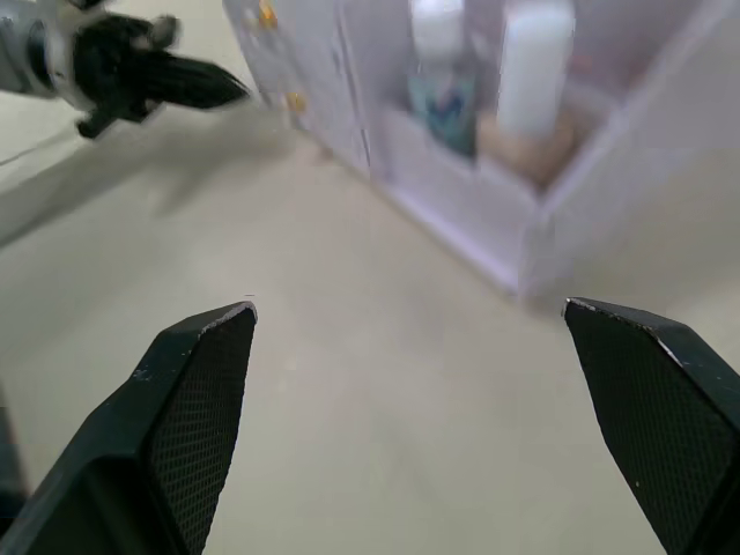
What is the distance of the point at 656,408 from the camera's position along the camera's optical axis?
0.229ft

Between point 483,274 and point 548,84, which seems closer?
point 548,84

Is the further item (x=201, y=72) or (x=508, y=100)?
(x=201, y=72)

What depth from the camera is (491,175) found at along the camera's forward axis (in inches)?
7.50

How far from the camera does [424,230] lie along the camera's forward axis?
265 mm

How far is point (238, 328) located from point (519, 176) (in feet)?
0.499

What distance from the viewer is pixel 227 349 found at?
0.083 m

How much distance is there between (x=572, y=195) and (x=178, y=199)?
0.253 m

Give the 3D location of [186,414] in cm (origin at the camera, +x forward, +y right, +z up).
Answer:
(6.4, -2.6, -2.0)

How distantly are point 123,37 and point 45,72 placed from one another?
0.053 metres

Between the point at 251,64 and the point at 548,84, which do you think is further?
the point at 251,64

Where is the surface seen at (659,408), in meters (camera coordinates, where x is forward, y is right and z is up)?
(0.069, 0.044, -0.021)

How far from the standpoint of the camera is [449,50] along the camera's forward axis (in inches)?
7.81

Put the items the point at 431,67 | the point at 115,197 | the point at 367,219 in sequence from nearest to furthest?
the point at 431,67, the point at 367,219, the point at 115,197

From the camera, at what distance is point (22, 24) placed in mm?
274

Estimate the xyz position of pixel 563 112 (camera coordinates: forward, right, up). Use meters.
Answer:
(0.188, 0.080, 0.067)

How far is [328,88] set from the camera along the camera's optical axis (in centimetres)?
25.0

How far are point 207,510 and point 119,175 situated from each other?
0.334m

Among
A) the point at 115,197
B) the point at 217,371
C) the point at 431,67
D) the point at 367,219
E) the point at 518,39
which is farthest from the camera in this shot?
the point at 115,197

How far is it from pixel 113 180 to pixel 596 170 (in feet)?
1.065

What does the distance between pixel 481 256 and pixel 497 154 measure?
52mm

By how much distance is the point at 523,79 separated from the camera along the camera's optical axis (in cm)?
17.3

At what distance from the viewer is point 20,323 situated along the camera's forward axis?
0.899 ft
